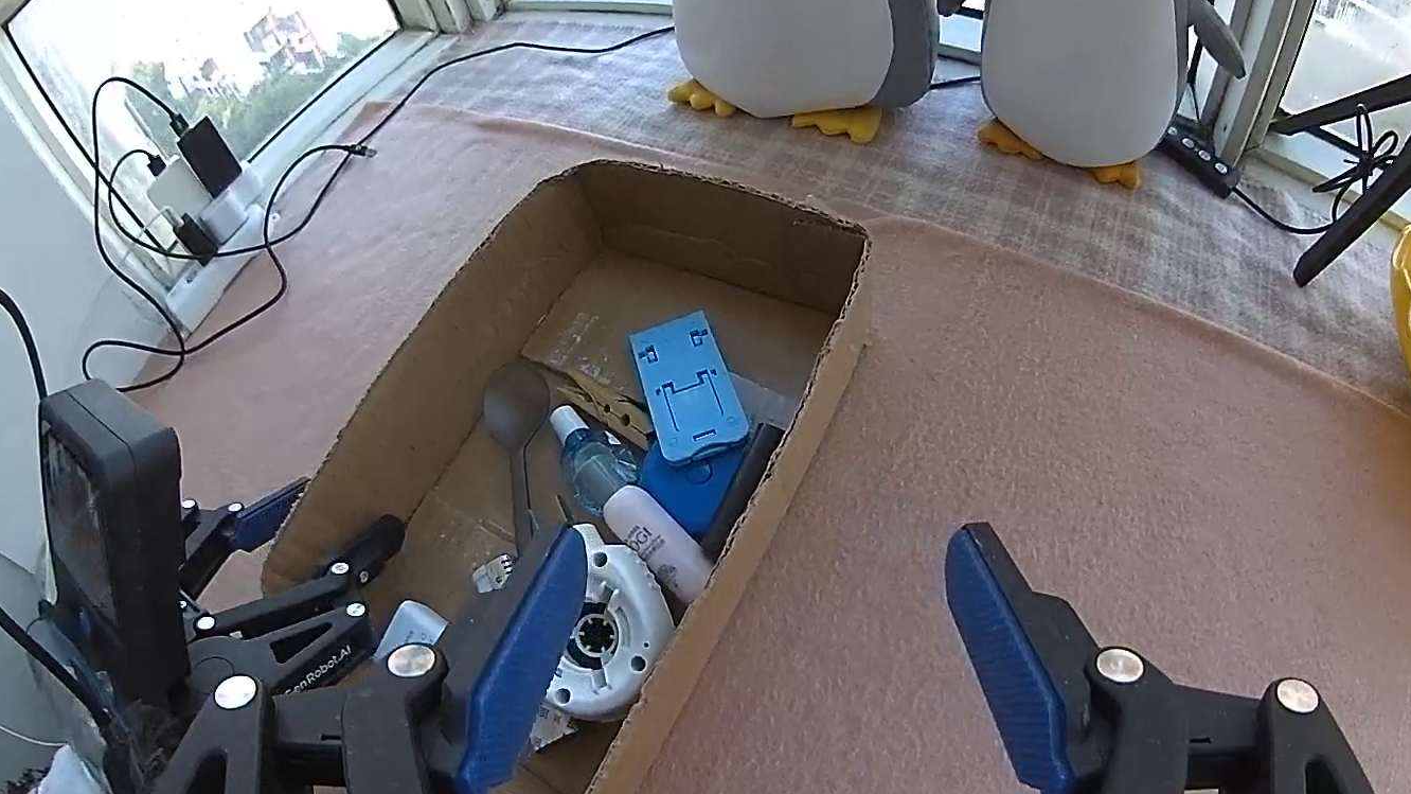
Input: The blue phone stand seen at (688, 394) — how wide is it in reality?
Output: Best guess: 1.5 in.
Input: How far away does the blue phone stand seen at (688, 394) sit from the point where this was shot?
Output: Somewhere near 10.7 in.
